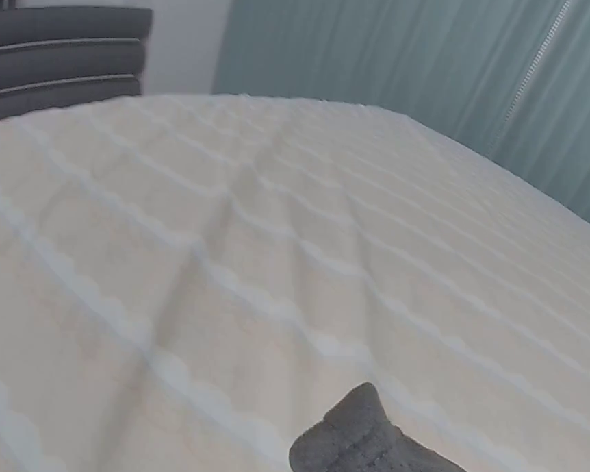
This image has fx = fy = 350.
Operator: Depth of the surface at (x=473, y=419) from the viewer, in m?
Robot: ~0.176 m
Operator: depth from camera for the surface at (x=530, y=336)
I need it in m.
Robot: ~0.265 m
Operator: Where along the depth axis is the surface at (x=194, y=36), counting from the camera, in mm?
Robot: ~1960 mm
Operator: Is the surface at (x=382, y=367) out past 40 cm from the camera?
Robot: no
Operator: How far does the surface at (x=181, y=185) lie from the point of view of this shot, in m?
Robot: ~0.338 m
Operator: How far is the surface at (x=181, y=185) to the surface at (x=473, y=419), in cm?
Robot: ~30.6 cm
